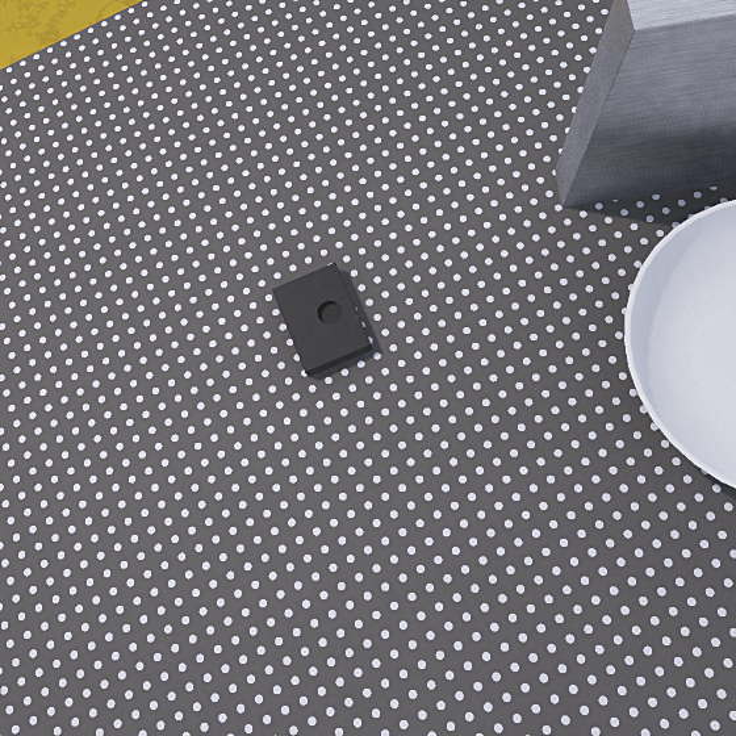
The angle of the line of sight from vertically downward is 15°.
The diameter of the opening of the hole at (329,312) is 16 mm.
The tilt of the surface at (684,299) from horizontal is 33°.
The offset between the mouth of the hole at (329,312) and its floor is 4 mm.
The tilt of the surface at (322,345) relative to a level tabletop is 0°.
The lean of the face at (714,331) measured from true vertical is 90°.
